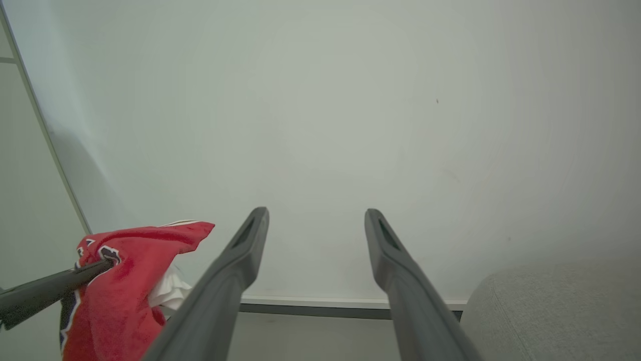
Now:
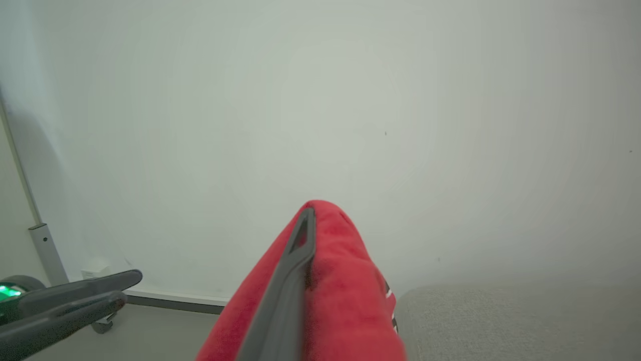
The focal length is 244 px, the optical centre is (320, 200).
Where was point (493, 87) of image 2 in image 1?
[544, 35]
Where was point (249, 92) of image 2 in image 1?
[268, 76]
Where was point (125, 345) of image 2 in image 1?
hidden
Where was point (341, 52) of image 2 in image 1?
[365, 17]
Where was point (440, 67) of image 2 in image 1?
[481, 18]
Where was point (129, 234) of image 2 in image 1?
hidden
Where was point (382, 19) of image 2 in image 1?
out of view
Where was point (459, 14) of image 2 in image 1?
out of view
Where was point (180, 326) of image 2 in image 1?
hidden
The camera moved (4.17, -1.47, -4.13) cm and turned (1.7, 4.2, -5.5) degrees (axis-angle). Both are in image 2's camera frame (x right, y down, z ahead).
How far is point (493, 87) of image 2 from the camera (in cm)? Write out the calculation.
Match in image 1: (544, 35)
Lens distortion: too large to triangulate
Estimated depth ≈ 50.3 cm
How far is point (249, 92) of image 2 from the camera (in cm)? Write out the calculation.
Match in image 1: (268, 76)
Lens distortion: small
With the camera's turn undone = (268, 76) rotated by (-1.7, -4.2, 5.5) degrees = (262, 78)
Shift in y = 78 - 92 = -14 px
Pixels from centre = 78 - 200 = -122 px
Depth = (focal length × move down - pixels from centre × move ahead) / shift = (244 × (-1.47) - (-122) × (-4.13)) / (-14) = (-358.68 - 503.86) / (-14) = -862.54 / (-14) = 61.6 cm
